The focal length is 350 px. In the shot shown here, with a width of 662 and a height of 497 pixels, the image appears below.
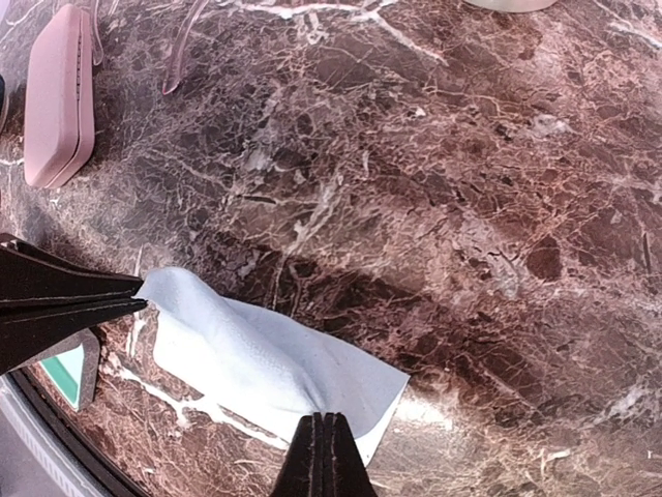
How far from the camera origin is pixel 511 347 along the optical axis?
125 mm

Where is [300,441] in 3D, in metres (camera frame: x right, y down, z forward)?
(-0.005, 0.046, 0.076)

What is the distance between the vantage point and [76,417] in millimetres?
229

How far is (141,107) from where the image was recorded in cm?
19.5

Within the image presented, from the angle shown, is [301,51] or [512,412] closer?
[512,412]

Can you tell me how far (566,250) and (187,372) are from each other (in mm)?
194

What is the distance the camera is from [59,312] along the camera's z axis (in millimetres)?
105

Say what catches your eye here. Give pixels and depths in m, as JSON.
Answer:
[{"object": "closed pink case", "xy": [57, 98], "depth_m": 0.188}, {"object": "cloth", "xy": [260, 363], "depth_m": 0.108}]

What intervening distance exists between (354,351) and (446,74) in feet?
0.41

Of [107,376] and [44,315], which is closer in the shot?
[44,315]

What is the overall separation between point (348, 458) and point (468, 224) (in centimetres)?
9.9

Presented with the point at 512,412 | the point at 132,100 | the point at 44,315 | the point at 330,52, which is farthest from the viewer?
the point at 132,100

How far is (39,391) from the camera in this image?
259 millimetres

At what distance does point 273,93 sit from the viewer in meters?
0.16

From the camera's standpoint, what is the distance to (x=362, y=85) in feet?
0.48

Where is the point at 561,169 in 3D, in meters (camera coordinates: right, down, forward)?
(0.096, -0.032, 0.118)

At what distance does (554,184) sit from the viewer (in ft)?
0.39

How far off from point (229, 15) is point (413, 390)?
22.1cm
